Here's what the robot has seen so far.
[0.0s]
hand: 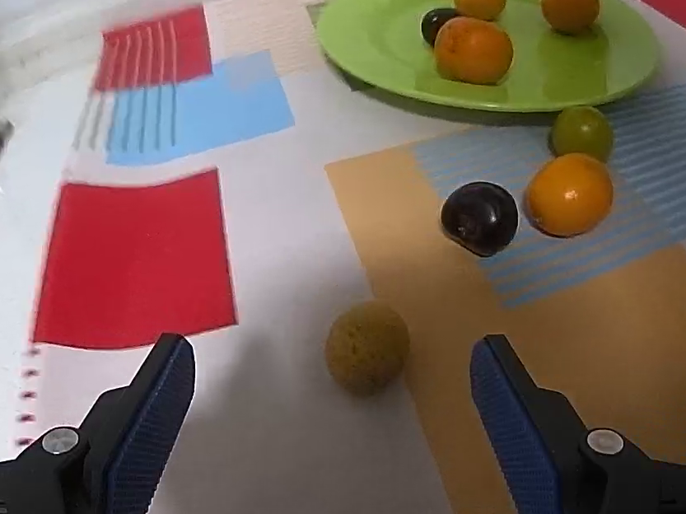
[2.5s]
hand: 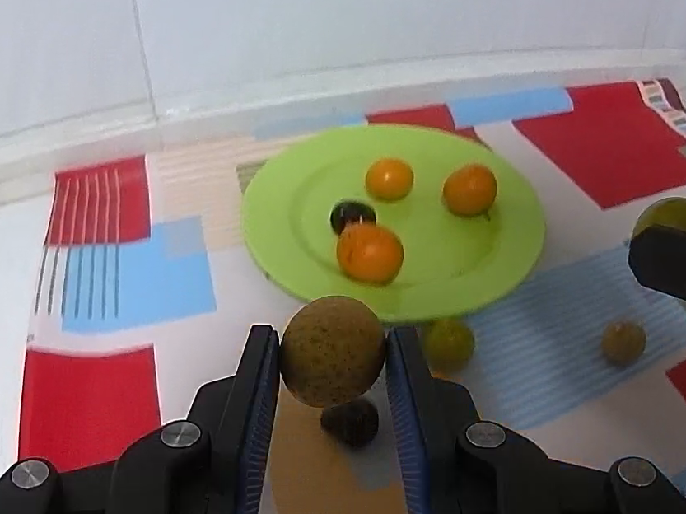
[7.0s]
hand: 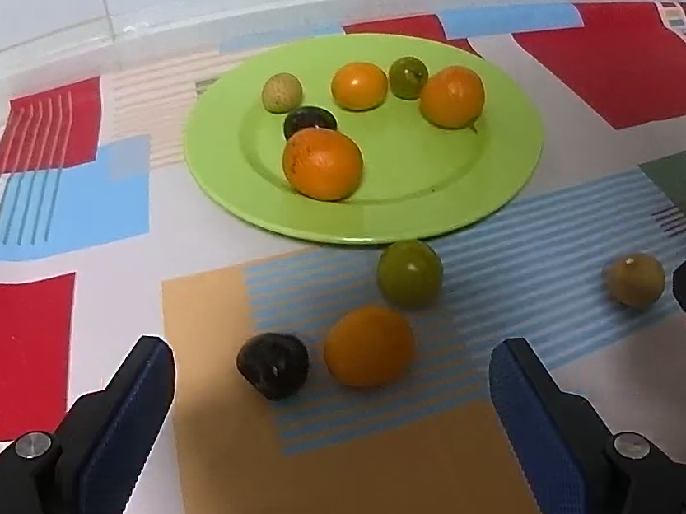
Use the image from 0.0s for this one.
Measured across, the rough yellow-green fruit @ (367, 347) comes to 3 centimeters.
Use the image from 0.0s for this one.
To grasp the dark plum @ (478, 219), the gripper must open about 3 centimeters.
